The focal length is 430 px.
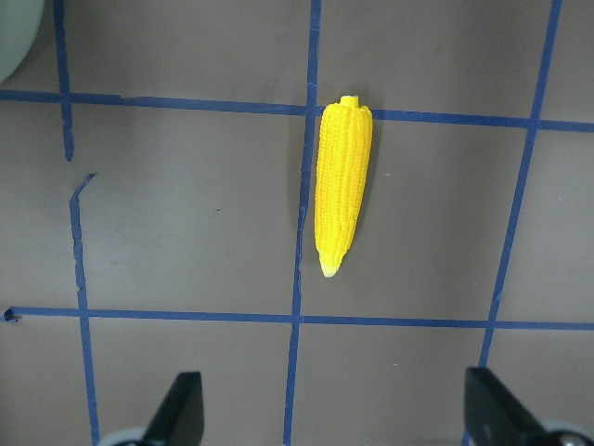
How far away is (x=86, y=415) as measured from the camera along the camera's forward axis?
535 mm

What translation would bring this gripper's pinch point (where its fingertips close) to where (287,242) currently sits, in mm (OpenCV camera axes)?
(-24, -38, 318)

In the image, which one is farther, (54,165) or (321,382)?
(321,382)

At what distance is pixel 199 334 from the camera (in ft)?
1.665

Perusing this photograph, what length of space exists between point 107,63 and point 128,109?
4.5 cm

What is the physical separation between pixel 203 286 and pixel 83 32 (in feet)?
0.925

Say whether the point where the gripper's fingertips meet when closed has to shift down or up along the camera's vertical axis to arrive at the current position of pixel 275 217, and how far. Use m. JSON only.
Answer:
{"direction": "up", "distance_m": 0.065}

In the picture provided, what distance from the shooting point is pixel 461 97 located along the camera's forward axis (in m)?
0.440

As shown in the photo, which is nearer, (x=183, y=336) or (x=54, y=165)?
(x=54, y=165)

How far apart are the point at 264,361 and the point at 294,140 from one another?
26.7 cm

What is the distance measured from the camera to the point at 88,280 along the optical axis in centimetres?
48.1

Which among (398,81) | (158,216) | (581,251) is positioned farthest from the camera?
(581,251)

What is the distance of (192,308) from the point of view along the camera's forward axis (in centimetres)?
49.8

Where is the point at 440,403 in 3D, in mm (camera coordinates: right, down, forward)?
(183, 231, 554)

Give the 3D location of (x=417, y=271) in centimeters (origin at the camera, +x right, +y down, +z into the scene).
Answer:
(13.7, 5.4, 49.7)

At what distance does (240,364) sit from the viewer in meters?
0.523

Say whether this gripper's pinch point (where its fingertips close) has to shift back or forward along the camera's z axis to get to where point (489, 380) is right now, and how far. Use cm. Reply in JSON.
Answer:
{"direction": "back", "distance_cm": 2.8}

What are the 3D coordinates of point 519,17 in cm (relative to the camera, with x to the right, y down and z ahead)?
(21.6, -20.3, 42.0)

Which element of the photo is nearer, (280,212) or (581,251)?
(280,212)

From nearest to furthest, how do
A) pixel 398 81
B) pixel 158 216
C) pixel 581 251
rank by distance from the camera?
pixel 398 81, pixel 158 216, pixel 581 251

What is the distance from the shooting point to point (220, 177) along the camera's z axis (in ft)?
1.489

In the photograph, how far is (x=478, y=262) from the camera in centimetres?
49.7

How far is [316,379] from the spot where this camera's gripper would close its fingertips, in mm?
397

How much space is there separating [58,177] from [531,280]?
53.8 cm

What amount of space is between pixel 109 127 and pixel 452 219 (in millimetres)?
376

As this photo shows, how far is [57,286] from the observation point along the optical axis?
481 millimetres

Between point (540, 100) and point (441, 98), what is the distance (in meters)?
0.105
